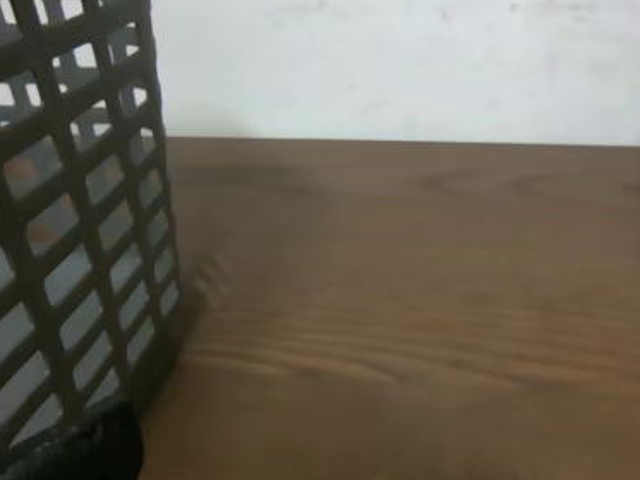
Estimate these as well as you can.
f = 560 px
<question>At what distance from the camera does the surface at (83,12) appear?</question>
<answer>21.8cm.</answer>
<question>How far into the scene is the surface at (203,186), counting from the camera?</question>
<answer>55.9cm.</answer>
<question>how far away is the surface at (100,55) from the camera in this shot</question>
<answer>23.1cm.</answer>
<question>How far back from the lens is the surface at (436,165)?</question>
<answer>55.3cm.</answer>
